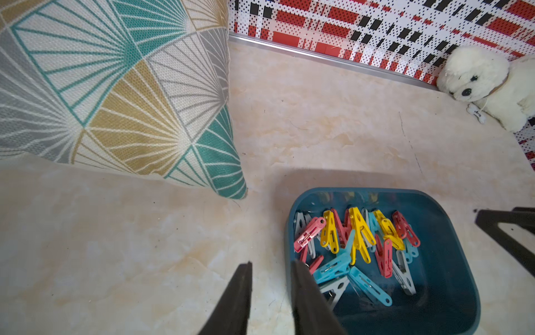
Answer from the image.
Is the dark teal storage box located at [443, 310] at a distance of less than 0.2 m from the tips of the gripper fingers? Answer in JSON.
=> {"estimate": false}
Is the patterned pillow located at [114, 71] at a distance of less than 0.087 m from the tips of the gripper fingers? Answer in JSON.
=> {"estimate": false}
